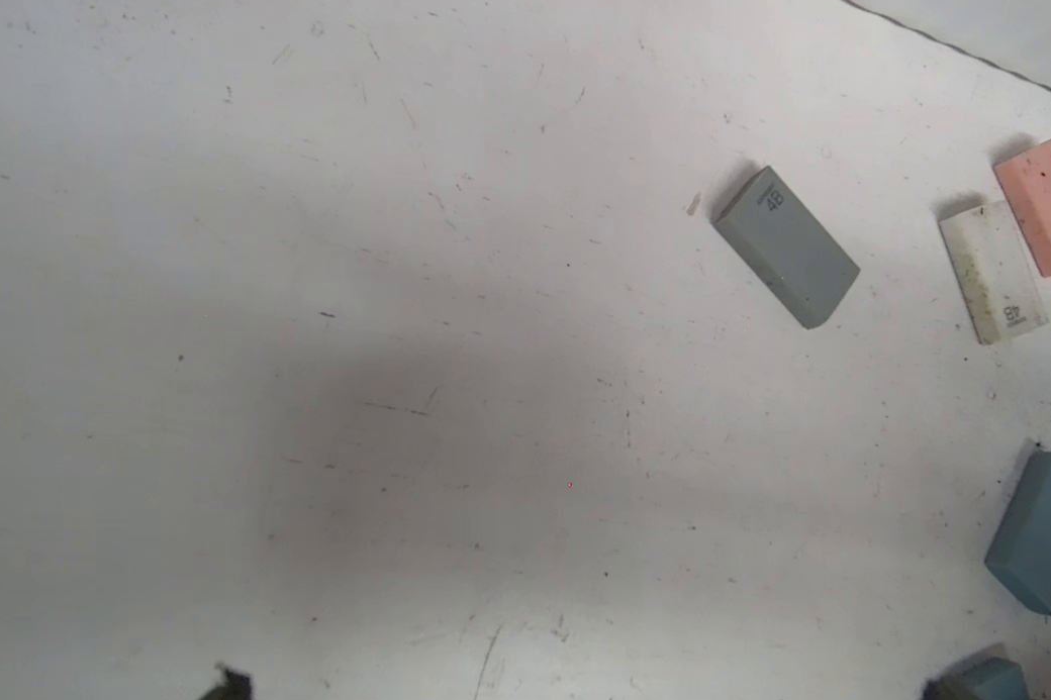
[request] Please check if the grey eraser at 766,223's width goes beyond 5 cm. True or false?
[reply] false
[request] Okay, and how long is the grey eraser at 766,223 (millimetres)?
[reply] about 45 mm
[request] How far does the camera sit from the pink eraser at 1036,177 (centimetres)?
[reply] about 25.1 cm
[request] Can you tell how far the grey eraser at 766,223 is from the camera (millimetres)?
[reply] about 209 mm
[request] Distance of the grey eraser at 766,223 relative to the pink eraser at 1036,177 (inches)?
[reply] about 4.7 in
